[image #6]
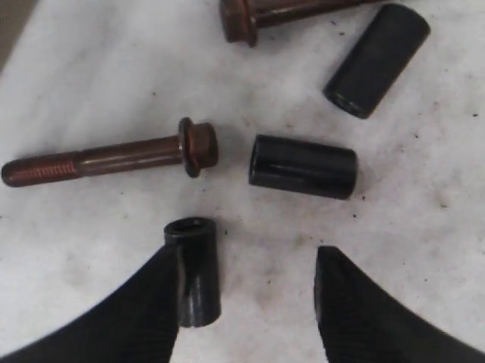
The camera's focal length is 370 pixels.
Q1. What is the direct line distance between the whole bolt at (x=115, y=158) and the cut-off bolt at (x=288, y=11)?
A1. Straight line: 0.074 m.

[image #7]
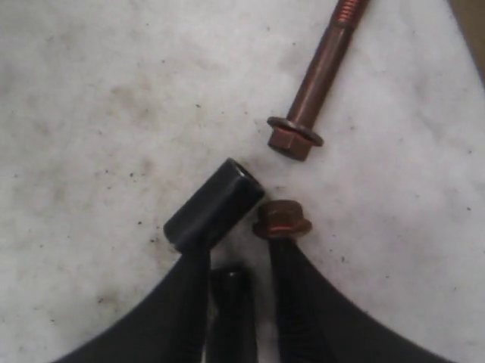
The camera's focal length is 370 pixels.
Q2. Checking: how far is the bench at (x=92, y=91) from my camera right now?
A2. Close to 0.132 m.

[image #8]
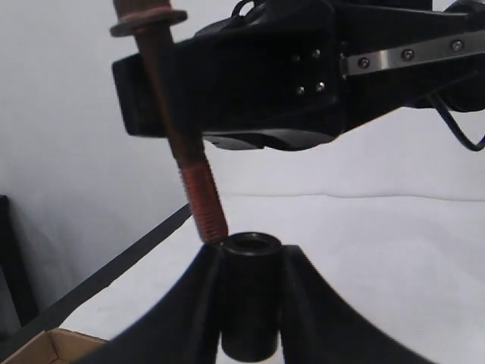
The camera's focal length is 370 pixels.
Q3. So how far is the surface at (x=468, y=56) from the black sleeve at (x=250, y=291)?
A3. Looks like 0.110 m.

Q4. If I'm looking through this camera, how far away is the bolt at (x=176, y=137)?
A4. That's 0.102 m.

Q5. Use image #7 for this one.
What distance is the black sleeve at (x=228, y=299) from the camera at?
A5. Looks like 0.129 m.

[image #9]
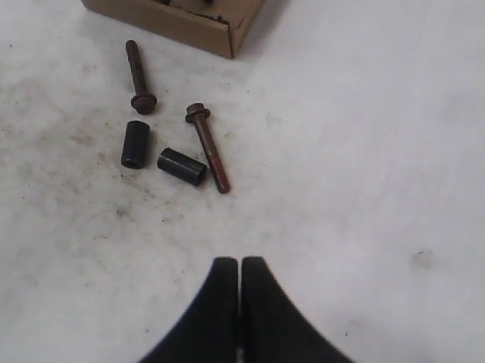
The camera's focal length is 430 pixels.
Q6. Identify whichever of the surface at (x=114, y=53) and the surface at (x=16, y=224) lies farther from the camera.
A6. The surface at (x=114, y=53) is farther.

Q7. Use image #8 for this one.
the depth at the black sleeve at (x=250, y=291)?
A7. 0.101 m or so.

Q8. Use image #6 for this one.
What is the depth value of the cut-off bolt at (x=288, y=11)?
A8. It's 0.119 m away.

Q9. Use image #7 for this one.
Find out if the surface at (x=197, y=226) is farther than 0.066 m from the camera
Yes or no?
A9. Yes.

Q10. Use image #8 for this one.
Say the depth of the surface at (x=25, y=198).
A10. Around 1.237 m.

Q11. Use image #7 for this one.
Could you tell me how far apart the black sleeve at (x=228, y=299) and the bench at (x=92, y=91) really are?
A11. About 0.087 m apart.

